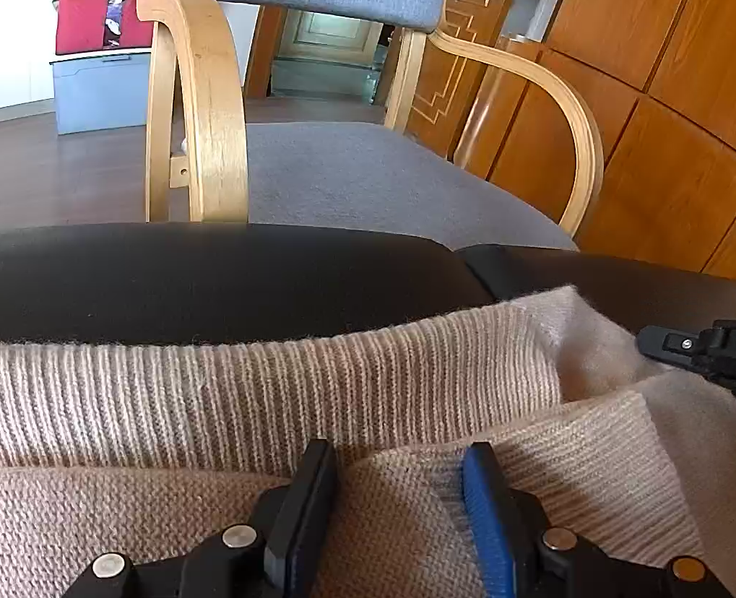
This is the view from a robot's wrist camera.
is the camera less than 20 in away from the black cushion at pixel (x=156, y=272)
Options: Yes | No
Yes
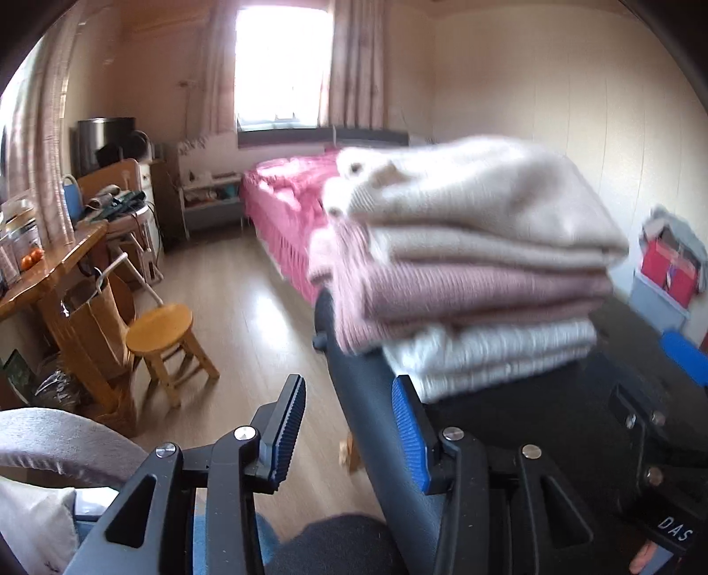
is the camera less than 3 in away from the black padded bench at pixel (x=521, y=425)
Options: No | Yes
No
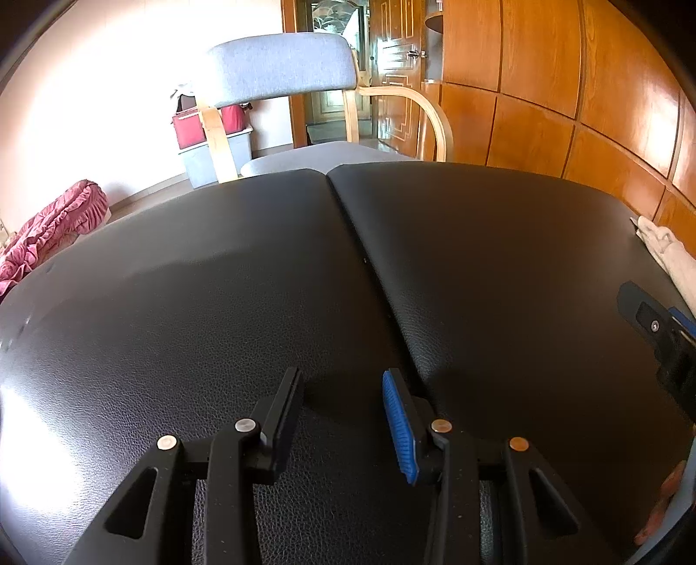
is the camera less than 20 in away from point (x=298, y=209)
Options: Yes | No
Yes
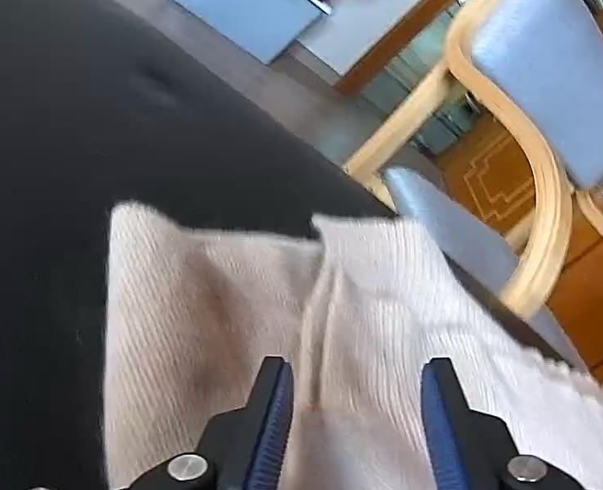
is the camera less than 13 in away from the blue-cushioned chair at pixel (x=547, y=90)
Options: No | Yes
No
